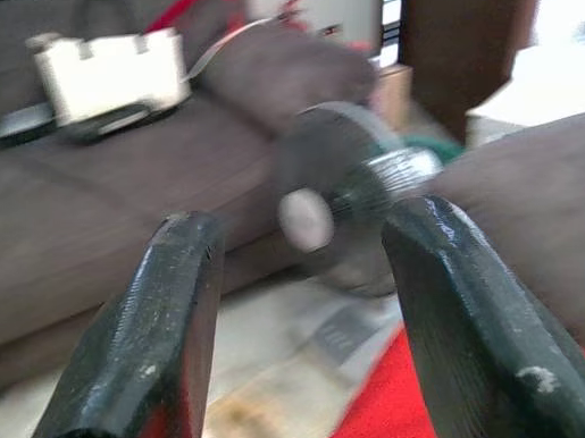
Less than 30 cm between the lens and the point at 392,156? No
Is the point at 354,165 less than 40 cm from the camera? No
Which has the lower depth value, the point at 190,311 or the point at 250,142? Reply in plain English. The point at 190,311, I think.
